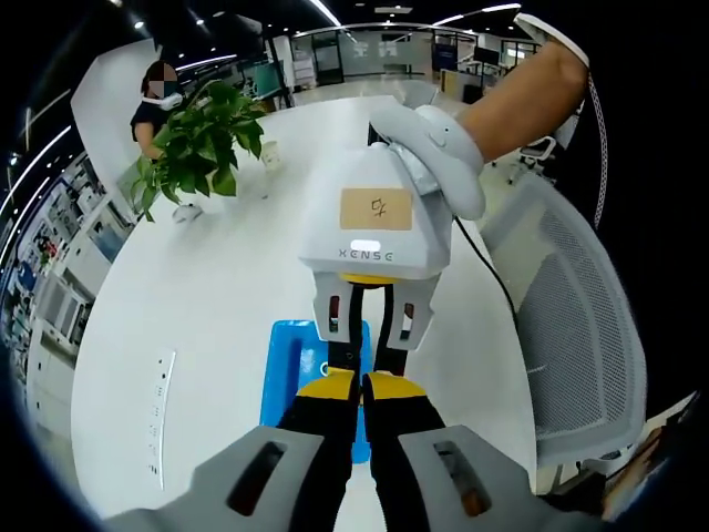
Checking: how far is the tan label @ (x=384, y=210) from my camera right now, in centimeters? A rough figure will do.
8 centimeters
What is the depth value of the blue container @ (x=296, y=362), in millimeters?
294 millimeters
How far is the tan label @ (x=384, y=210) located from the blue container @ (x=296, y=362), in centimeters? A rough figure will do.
28 centimeters
